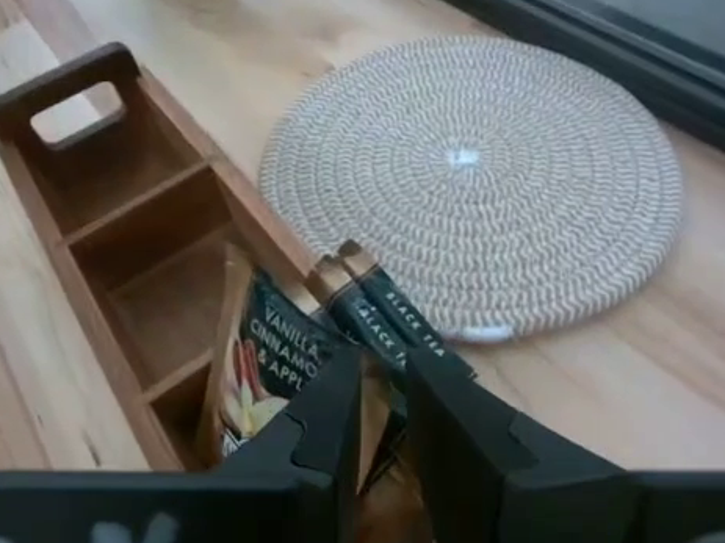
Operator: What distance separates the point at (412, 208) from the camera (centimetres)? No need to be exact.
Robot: 24 centimetres
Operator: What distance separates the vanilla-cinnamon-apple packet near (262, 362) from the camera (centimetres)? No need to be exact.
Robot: 13 centimetres
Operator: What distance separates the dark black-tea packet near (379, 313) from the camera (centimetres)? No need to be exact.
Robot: 14 centimetres
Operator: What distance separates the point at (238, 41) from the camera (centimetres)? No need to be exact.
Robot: 34 centimetres
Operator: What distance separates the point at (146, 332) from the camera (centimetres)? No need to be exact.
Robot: 21 centimetres
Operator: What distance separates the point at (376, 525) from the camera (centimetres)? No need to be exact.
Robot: 11 centimetres
